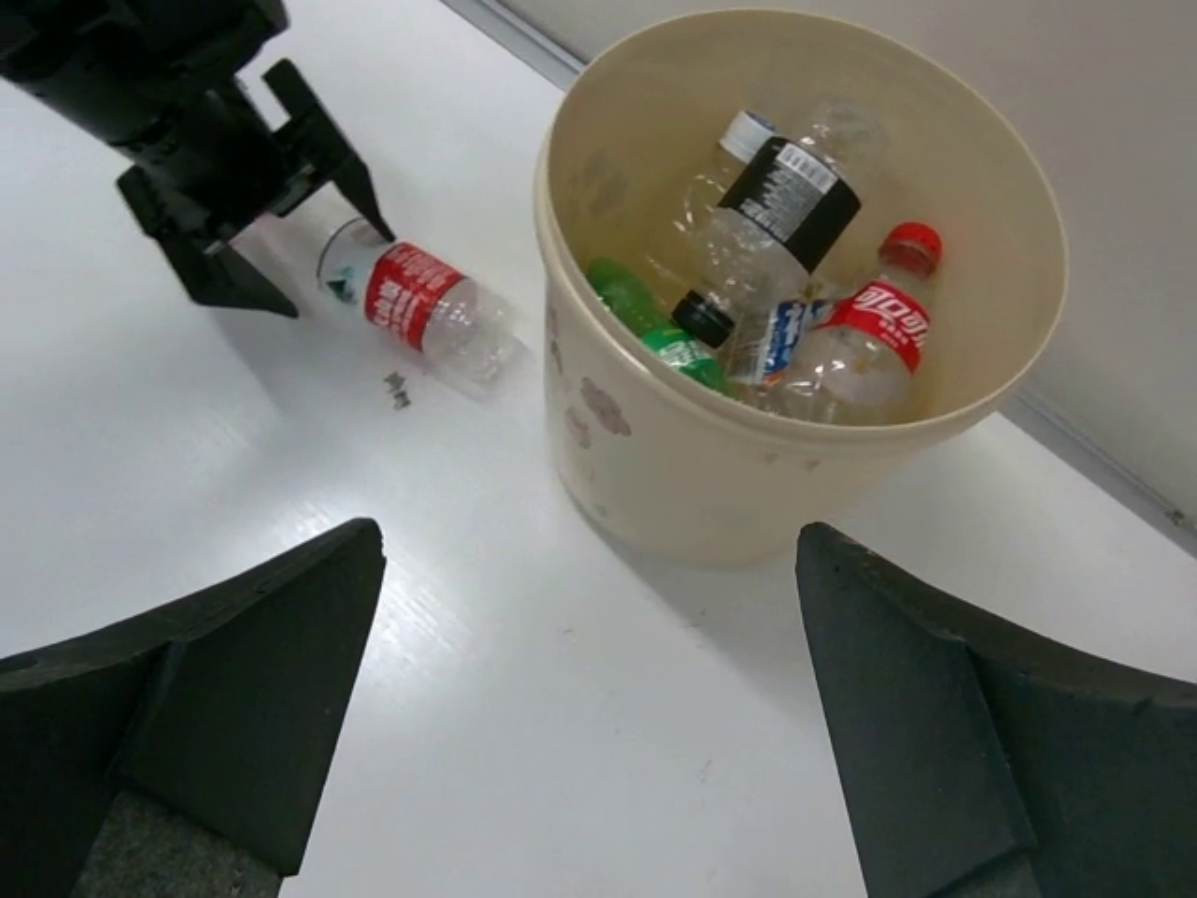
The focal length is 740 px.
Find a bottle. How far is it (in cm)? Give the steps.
Position in the image: (853, 365)
Opposite edges: (834, 309), (919, 361)
Span in pixels = √((919 - 834)² + (361 - 309)²) = 100 px
Actual span ≈ 4.8 cm
Distance from the camera = focal length · actual span / span in pixels = 740 · 4.8 / 100 = 35.5 cm
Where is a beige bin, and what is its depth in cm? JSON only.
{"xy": [700, 477], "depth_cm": 33.3}
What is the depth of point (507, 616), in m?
0.463
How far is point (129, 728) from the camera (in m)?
0.073
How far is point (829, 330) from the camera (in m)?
0.364
